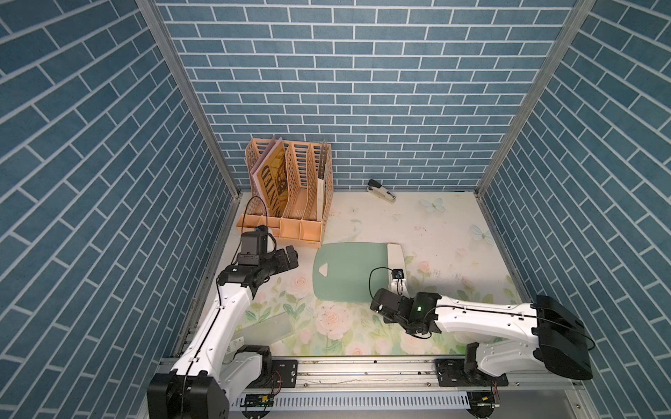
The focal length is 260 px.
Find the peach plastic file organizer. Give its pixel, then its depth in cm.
(298, 223), 99.8 cm
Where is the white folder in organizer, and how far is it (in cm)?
(320, 181), 85.2 cm
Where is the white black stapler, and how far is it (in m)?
(374, 187), 1.197 m
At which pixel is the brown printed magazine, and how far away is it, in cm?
(269, 174), 95.4 cm
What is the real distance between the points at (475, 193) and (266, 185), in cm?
98.2
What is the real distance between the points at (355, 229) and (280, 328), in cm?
47.1
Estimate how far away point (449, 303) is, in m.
0.55
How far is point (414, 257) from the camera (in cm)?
101.2
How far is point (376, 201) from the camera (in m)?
1.20
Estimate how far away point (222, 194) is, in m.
1.17
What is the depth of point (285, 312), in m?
0.86
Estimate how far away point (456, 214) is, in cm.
115.7
